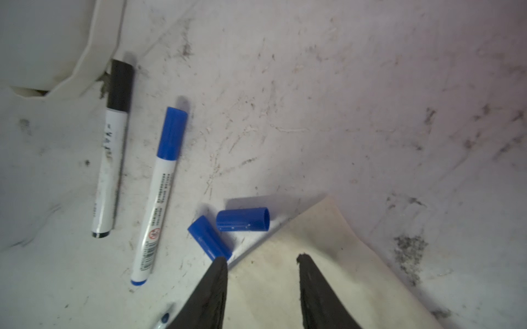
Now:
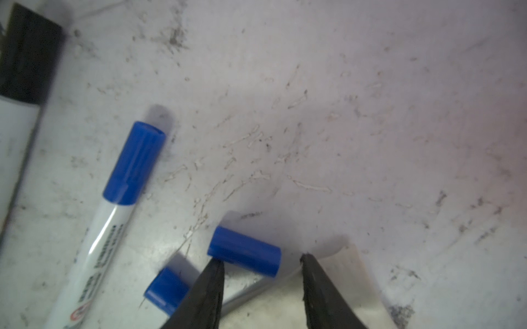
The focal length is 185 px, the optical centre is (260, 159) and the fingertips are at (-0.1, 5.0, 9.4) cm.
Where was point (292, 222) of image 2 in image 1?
[281, 162]
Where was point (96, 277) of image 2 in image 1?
[159, 210]
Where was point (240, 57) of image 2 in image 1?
[224, 48]
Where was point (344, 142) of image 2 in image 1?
[312, 86]
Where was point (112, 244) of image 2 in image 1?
[164, 187]
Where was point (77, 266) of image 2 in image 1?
[148, 201]
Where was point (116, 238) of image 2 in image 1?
[166, 184]
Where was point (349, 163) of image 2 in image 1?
[320, 103]
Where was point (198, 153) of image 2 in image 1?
[208, 121]
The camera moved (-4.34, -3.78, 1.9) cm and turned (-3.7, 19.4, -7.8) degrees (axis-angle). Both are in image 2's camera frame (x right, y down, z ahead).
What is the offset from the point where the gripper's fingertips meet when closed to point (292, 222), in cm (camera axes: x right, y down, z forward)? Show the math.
Match in image 1: (281, 162)
Lens distortion: small
With the camera's turn undone = (281, 162) rotated by (3.7, -19.4, 7.8) degrees = (218, 148)
Shift in x = 218 − 292 = -74 px
Pixels from centre = 218 − 260 = -42 px
Depth = (focal length × move right − pixels from centre × move ahead) / shift = (185 × (-4.34) − (-42) × 1.9) / (-74) = (-802.9 − (-79.8)) / (-74) = -723.1 / (-74) = 9.8 cm
Right of the camera ≈ 1.7 cm
Down from the camera ≈ 3.1 cm
From the fingertips = (right, down, depth) − fingertips = (1.7, 3.1, 9.8) − (-0.1, 5.0, 9.4) = (1.8, -1.9, 0.4) cm
Between the fingers? maybe
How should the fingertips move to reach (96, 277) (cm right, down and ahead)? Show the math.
Match in image 1: (159, 210)
Lens distortion: small
With the camera's turn undone = (159, 210) rotated by (3.7, -19.4, 7.8) degrees = (49, 188)
Shift in y = 188 − 277 = -89 px
Pixels from centre = 188 − 159 = 29 px
Depth = (focal length × move down − pixels from centre × move ahead) / shift = (185 × (-3.78) − 29 × 1.9) / (-89) = (-699.3 − 55.1) / (-89) = -754.4 / (-89) = 8.5 cm
Right of the camera ≈ -7.5 cm
Down from the camera ≈ 5.1 cm
From the fingertips = (right, down, depth) − fingertips = (-7.5, 5.1, 8.5) − (-0.1, 5.0, 9.4) = (-7.4, 0.1, -0.9) cm
Between the fingers? no
